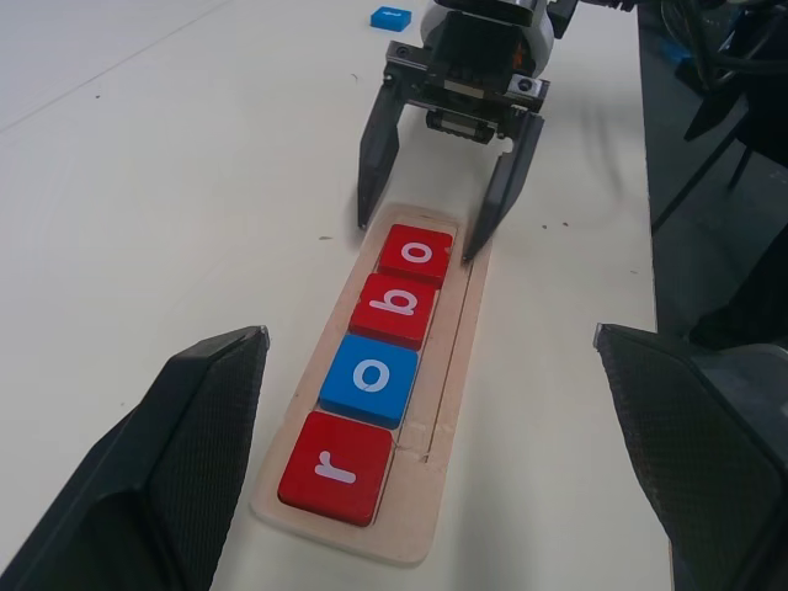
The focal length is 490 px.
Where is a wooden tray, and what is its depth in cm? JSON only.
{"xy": [398, 538], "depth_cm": 15.1}
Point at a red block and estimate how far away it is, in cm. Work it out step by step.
Position in the image: (333, 479)
Endpoints: (322, 514), (348, 420)
Apparent size = √((348 - 322)² + (514 - 420)²) = 98 px
Actual size ≈ 3.1 cm
Distance from the camera = focal length · actual size / apparent size = 490 · 3.1 / 98 = 15.5 cm
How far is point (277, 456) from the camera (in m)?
0.166
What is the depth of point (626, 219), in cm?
27.2
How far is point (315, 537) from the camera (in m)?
0.150
